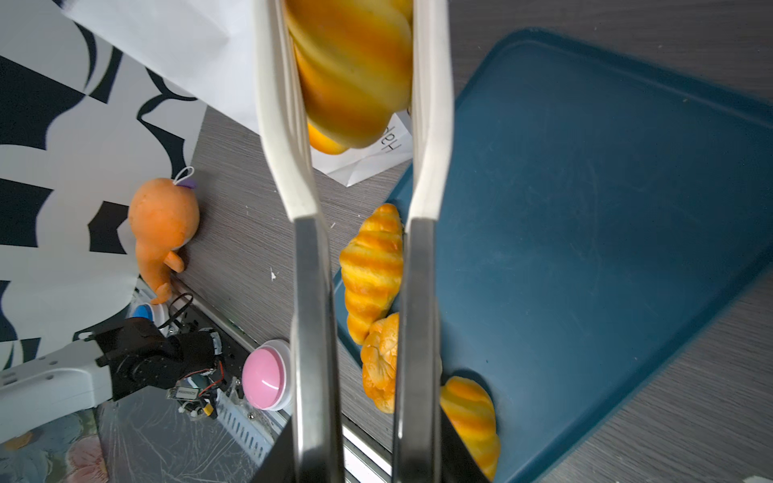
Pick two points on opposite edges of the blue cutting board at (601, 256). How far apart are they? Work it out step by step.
Physical span ≈ 31.0 cm
Opposite edges: (573, 446), (632, 59)
Apparent span = √((632 − 573)² + (446 − 59)²) = 391 px
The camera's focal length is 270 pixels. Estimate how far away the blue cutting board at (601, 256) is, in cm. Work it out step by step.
Distance from the camera = focal length × physical span / apparent span = 270 × 31.0 / 391 = 21.4 cm
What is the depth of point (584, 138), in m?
0.244
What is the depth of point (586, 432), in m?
0.215
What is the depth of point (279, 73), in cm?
6.4
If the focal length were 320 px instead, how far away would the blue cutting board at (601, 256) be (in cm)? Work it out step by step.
Distance from the camera = focal length × physical span / apparent span = 320 × 31.0 / 391 = 25.4 cm
